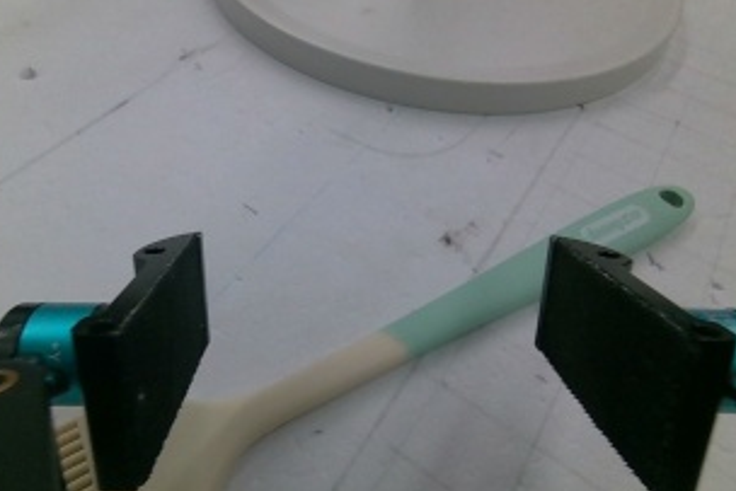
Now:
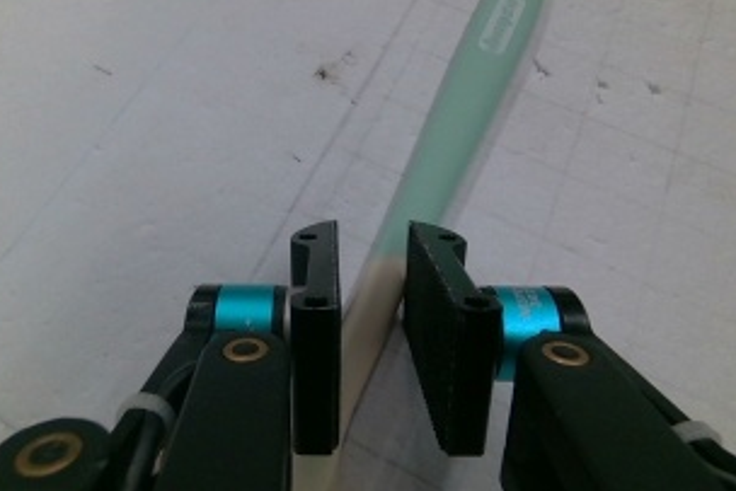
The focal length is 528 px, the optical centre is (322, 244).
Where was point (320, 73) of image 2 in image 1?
[446, 239]
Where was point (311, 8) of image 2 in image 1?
[438, 178]
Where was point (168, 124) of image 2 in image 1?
[304, 266]
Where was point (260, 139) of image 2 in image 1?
[387, 293]
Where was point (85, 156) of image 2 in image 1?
[228, 285]
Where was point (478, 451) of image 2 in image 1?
on the gripper
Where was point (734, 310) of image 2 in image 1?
out of view
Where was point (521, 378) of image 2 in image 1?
on the gripper
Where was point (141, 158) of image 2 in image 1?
[277, 295]
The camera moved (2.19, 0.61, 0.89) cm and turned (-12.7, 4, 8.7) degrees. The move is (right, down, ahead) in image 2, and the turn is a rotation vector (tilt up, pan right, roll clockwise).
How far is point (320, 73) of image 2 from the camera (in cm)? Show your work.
In image 1: (446, 239)
Lens distortion: small
Corrected for the turn = (446, 239) rotated by (12.7, -4, -8.7) degrees = (400, 105)
Shift in x = 400 - 320 = 80 px
Pixels from centre = 400 - 322 = 78 px
Depth = (focal length · move right - pixels from centre · move ahead) / shift = (528 · 2.19 - 78 · 0.89) / 80 = (1156.32 - 69.42) / 80 = 1086.9 / 80 = 13.6 cm
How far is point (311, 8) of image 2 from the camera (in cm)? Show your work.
In image 1: (438, 178)
Lens distortion: small
Corrected for the turn = (438, 178) rotated by (12.7, -4, -8.7) degrees = (384, 41)
Shift in x = 384 - 311 = 73 px
Pixels from centre = 384 - 322 = 62 px
Depth = (focal length · move right - pixels from centre · move ahead) / shift = (528 · 2.19 - 62 · 0.89) / 73 = (1156.32 - 55.18) / 73 = 1101.14 / 73 = 15.1 cm
